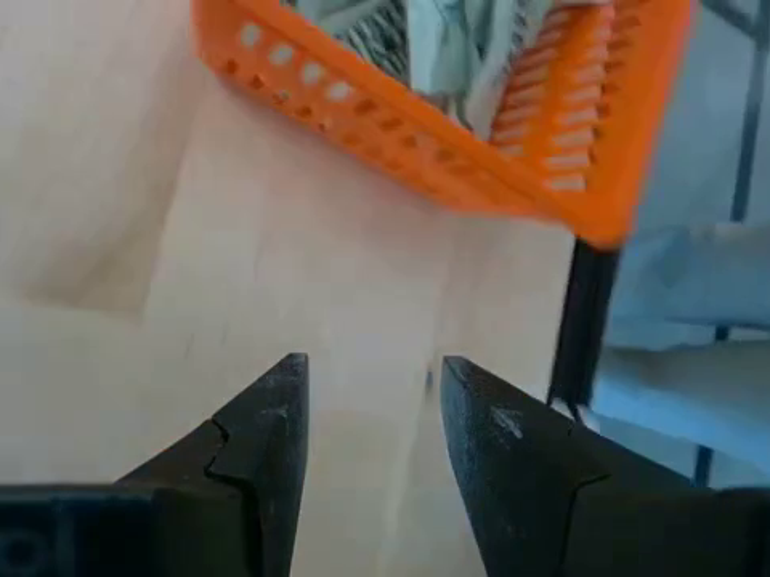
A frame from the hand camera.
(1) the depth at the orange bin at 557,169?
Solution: 13.7 cm
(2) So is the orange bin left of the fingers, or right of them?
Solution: Right
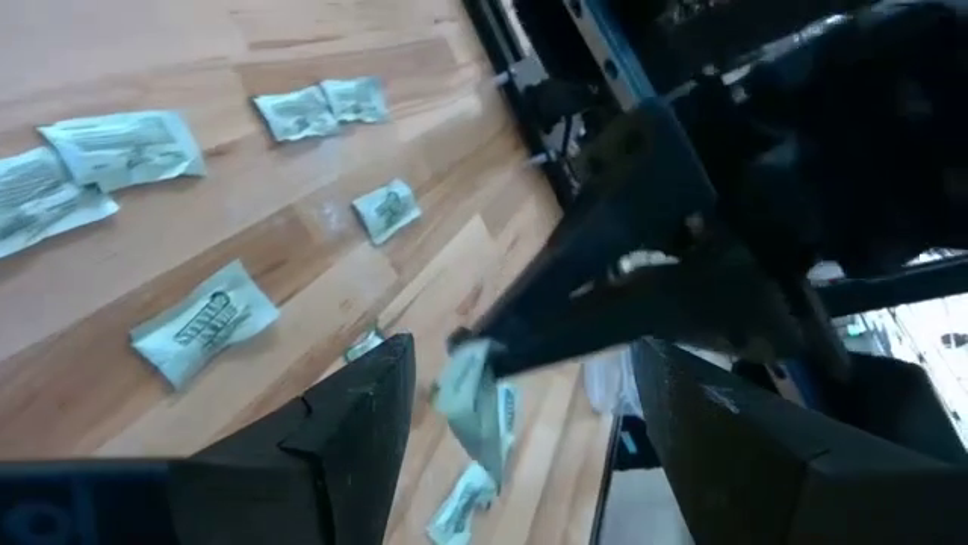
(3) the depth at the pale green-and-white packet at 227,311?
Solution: 23.2 cm
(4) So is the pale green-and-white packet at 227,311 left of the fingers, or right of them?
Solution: Left
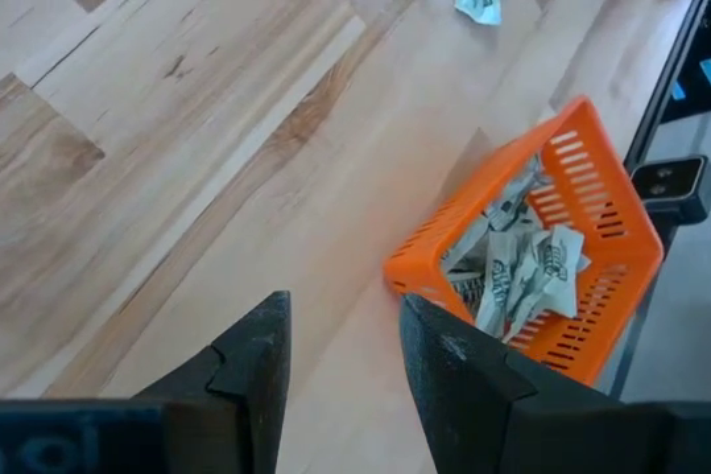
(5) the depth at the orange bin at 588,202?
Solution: 26.3 cm
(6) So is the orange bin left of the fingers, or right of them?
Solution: Right
